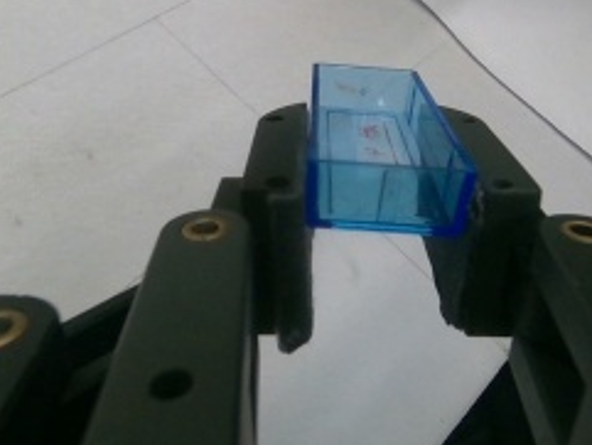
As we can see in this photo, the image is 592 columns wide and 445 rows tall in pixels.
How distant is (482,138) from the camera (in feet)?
0.340

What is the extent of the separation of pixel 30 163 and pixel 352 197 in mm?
147

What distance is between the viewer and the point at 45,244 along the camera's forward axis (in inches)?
7.21

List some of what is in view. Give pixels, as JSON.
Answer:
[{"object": "clear blue plastic cap", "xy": [381, 158]}]

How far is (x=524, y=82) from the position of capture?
9.49 inches

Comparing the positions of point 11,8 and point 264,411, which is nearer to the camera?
point 264,411

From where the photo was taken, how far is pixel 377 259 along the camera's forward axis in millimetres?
194

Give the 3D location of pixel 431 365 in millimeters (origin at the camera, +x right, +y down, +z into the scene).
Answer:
(46, 48, 179)

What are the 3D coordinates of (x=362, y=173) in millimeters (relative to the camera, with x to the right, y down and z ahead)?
(12, -9, 92)

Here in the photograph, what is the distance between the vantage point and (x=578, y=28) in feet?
0.860

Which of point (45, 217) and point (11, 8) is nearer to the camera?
point (45, 217)

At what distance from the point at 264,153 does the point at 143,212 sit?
0.107m

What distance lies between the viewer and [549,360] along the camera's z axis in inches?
3.19

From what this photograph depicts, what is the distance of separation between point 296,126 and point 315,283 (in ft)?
0.300

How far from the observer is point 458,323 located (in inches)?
3.71

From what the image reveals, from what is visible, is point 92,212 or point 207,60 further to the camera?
point 207,60

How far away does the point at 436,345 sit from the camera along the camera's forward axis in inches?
7.19

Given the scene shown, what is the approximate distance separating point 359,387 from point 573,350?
11.5 cm
